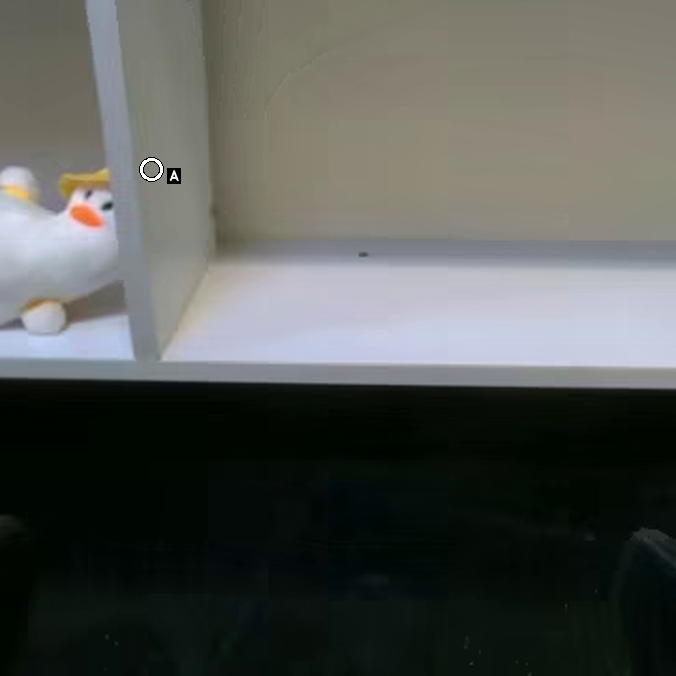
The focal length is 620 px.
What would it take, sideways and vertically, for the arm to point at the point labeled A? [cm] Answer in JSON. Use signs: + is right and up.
{"right_cm": -8.7, "up_cm": 0.8}
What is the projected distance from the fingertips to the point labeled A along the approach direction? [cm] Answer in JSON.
{"answer_cm": 22.2}
